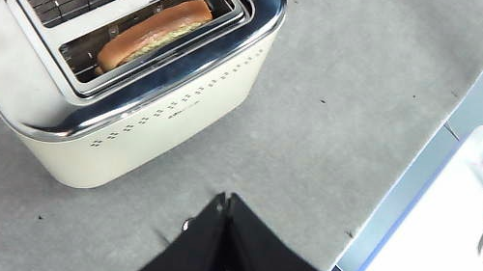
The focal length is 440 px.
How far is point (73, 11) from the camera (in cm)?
39.3
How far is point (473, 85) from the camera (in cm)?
59.9
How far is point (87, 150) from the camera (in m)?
0.343
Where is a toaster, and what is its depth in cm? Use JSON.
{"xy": [36, 22], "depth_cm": 32.9}
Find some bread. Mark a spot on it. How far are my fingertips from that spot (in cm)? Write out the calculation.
Where the fingertips would meet: at (226, 207), depth ≈ 13.3 cm
Bread: at (179, 19), depth ≈ 33.7 cm
Forward = object depth − fingertip depth = 33.7 − 13.3 = 20.4 cm
Right of the fingertips ≈ -3.6 cm
Down from the fingertips ≈ -10.4 cm
Distance = √(forward² + right² + down²) = √(20.4² + (-3.6)² + (-10.4)²) = 23.2 cm
